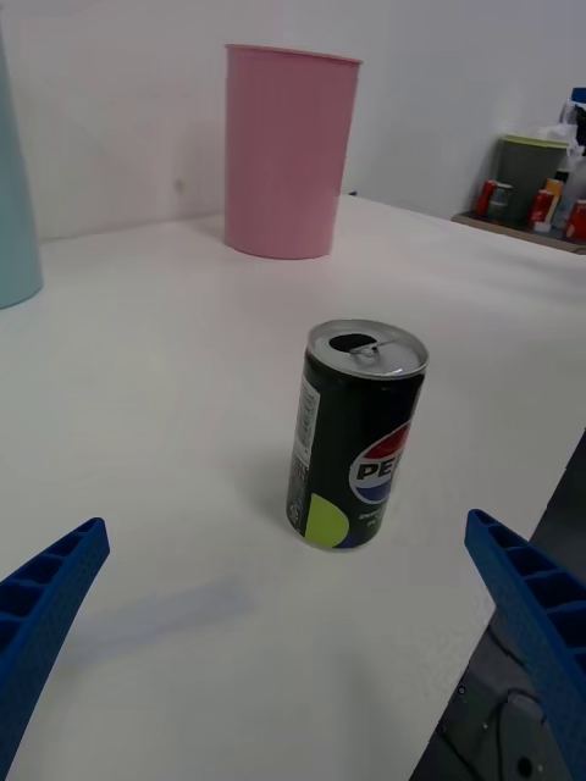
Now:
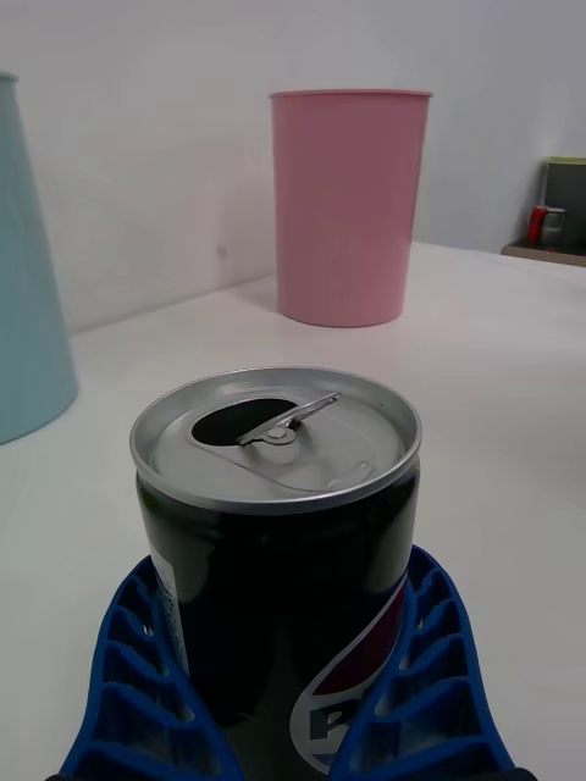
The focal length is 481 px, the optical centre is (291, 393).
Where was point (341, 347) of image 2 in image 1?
[272, 274]
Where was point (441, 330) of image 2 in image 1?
[359, 269]
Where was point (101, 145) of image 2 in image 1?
[73, 73]
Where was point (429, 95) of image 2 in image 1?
[359, 63]
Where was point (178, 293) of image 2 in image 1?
[138, 219]
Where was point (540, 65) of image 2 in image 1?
[500, 43]
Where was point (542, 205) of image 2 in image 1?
[493, 180]
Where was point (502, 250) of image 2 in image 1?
[451, 217]
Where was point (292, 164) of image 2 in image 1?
[242, 110]
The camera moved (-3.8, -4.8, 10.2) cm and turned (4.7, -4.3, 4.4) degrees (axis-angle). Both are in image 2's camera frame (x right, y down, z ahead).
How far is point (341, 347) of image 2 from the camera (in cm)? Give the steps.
Same point in image 1: (272, 274)
Lens distortion: small
With the camera's turn undone = (272, 274) rotated by (-4.7, 4.3, -4.4) degrees = (301, 316)
Shift in x = 301 - 341 = -40 px
Pixels from centre = 301 - 291 = 10 px
Depth = (focal length * move right - pixels from centre * move ahead) / shift = (481 * (-3.8) - 10 * 10.2) / (-40) = (-1827.8 - 102) / (-40) = -1929.8 / (-40) = 48.2 cm
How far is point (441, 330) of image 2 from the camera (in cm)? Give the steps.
Same point in image 1: (359, 269)
Lens distortion: small
With the camera's turn undone = (359, 269) rotated by (-4.7, 4.3, -4.4) degrees = (386, 303)
Shift in x = 386 - 441 = -55 px
Pixels from centre = 386 - 291 = 95 px
Depth = (focal length * move right - pixels from centre * move ahead) / shift = (481 * (-3.8) - 95 * 10.2) / (-55) = (-1827.8 - 969) / (-55) = -2796.8 / (-55) = 50.9 cm
